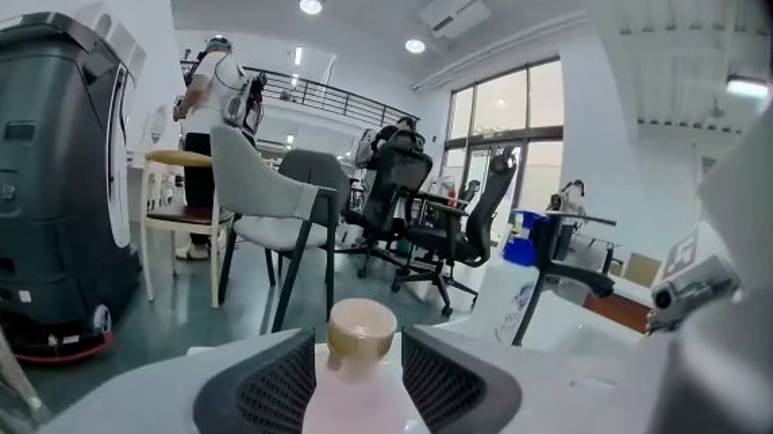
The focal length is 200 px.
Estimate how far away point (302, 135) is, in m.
5.774
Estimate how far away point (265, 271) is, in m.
1.329
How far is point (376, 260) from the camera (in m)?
2.024
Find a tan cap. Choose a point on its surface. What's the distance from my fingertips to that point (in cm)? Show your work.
Where the fingertips would meet: at (375, 323), depth ~ 11.0 cm
Tan cap: at (364, 330), depth ~ 8.4 cm
Forward = object depth - fingertip depth = 8.4 - 11.0 = -2.6 cm
Right of the fingertips ~ -0.7 cm
Down from the fingertips ~ -0.9 cm
Total distance = sqrt(forward**2 + right**2 + down**2) = sqrt((-2.6)**2 + (-0.7)**2 + (-0.9)**2) = 2.8 cm
